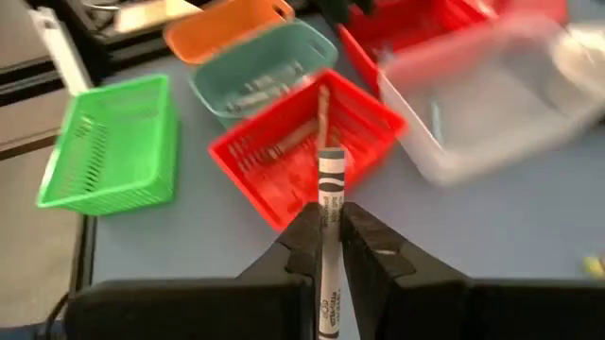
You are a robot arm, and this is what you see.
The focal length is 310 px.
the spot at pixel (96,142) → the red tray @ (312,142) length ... 25.6 cm.
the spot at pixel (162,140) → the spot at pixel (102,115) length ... 12.8 cm.
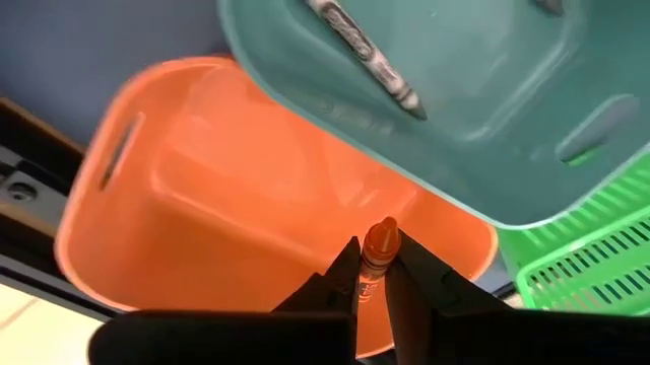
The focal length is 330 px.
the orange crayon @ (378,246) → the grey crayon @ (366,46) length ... 8.6 cm.
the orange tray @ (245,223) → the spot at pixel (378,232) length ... 10.7 cm.
